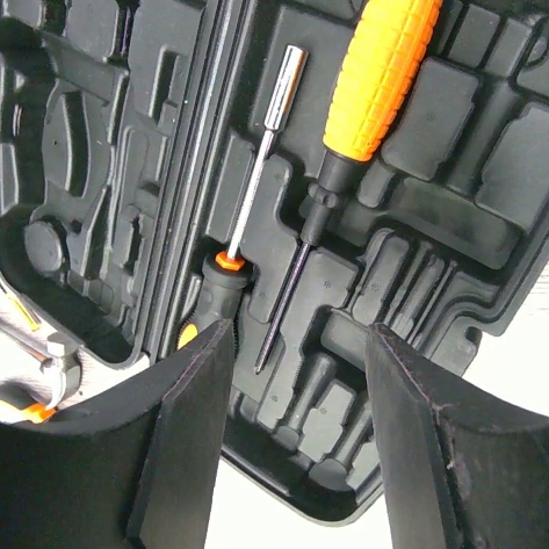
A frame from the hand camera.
- If this picture were rotated 90 degrees counterclockwise, which of the small screwdriver near <226, 275> or the large screwdriver near <392, 37> would be further left?
(A) the large screwdriver
(B) the small screwdriver
- (A)
- A hand sweeping in sideways from the left side of the frame would come level with which one first, the small screwdriver near <226, 275> or the large screwdriver near <392, 37>?
(A) the large screwdriver
(B) the small screwdriver
- (B)
- Which direction, left or right as seen by the camera, moves the large screwdriver near <392, 37> horizontally farther from the small screwdriver near <226, 275>?
(A) right
(B) left
- (A)
